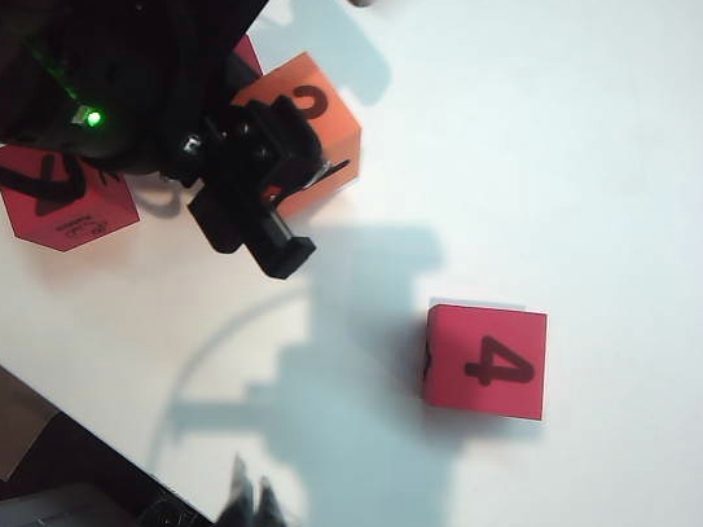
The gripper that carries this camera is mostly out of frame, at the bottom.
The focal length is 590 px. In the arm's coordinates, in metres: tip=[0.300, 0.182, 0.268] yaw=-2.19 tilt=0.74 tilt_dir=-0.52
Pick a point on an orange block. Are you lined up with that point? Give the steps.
Orange block: at (299, 79)
Where the gripper would land if lowered vertically: (334, 417)
Gap right in the image ~ -0.016 m
Gap up in the image ~ 0.163 m
Image right, in the arm's axes = (cos(yaw), sin(yaw)) = (cos(-2.19), sin(-2.19)) = (-0.580, -0.814)
Image up, in the arm's axes = (-sin(yaw), cos(yaw)) = (0.814, -0.580)
Move = gap right * image right + gap up * image up = -0.016 * (-0.580, -0.814) + 0.163 * (0.814, -0.580) = (0.142, -0.082) m
New position = tip + move = (0.300, 0.182) + (0.142, -0.082) = (0.442, 0.100) m
Length of the move = sqrt(0.142**2 + (-0.082)**2) = 0.164 m
Lined up (within 0.02 m)? 0.164 >= 0.02, so no
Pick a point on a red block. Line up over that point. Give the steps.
Red block: at (487, 352)
Where the gripper would land if lowered vertically: (334, 417)
Gap right in the image ~ 0.075 m
Gap up in the image ~ 0.035 m
Image right, in the arm's axes = (cos(yaw), sin(yaw)) = (cos(-2.19), sin(-2.19)) = (-0.580, -0.814)
Image up, in the arm's axes = (-sin(yaw), cos(yaw)) = (0.814, -0.580)
Move = gap right * image right + gap up * image up = 0.075 * (-0.580, -0.814) + 0.035 * (0.814, -0.580) = (-0.015, -0.081) m
New position = tip + move = (0.300, 0.182) + (-0.015, -0.081) = (0.285, 0.101) m
Length of the move = sqrt((-0.015)**2 + (-0.081)**2) = 0.082 m
Already lined up (within 0.02 m)? 0.082 >= 0.02, so no
